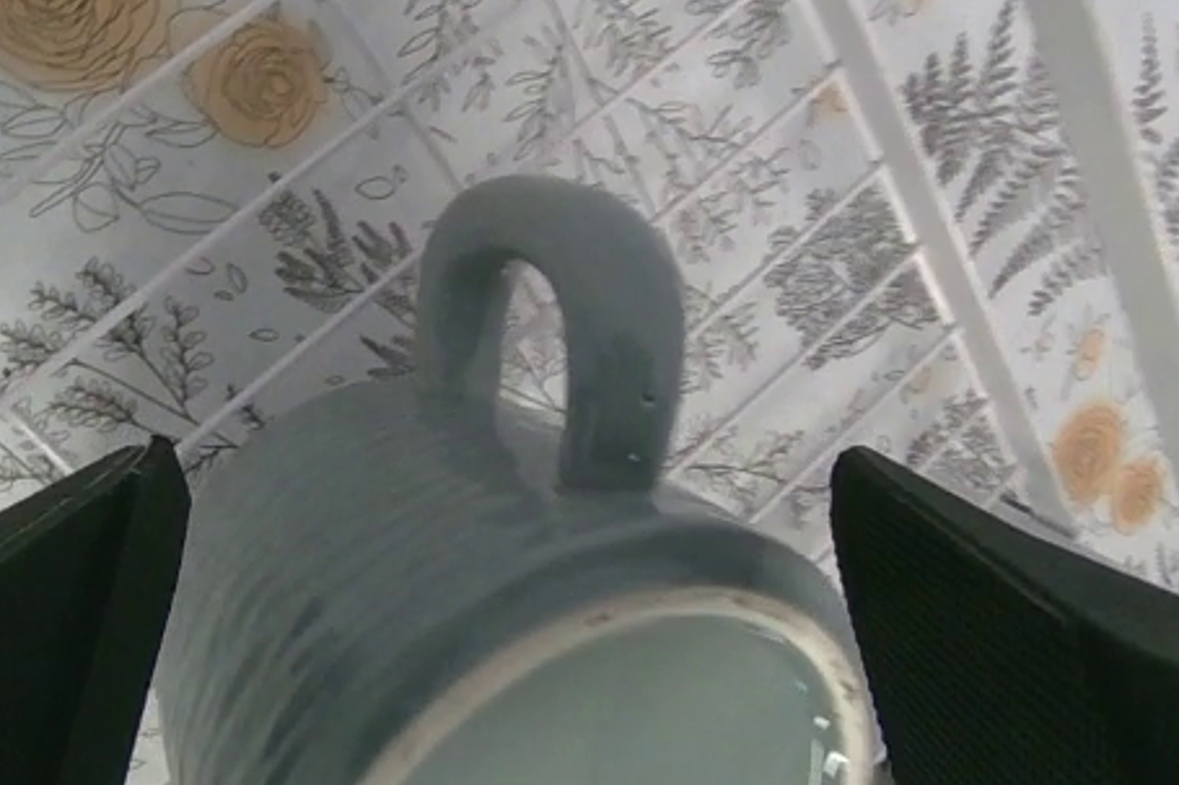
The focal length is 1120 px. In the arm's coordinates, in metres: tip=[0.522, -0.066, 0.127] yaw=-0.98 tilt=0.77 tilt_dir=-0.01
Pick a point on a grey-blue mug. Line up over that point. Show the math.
Grey-blue mug: at (501, 669)
Spot straight below the gripper: (265, 288)
Error right in the picture ≈ -0.011 m (as if seen from straight overhead; perspective puts the point's pixel right of the landing spot)
Error up in the picture ≈ -0.017 m
Picture right, in the arm's axes = (cos(yaw), sin(yaw)) = (cos(-0.98), sin(-0.98)) = (0.557, -0.830)
Picture up, in the arm's axes = (-sin(yaw), cos(yaw)) = (0.830, 0.557)
Move = error right * picture right + error up * picture up = -0.011 * (0.557, -0.830) + (-0.017) * (0.830, 0.557) = (-0.020, 0.000) m
New position = tip + move = (0.522, -0.066) + (-0.020, 0.000) = (0.502, -0.066) m
Length of the move = sqrt((-0.020)^2 + 0.000^2) = 0.02000 m
Lined up already (within 0.02 m)? 0.02000 >= 0.02, so no
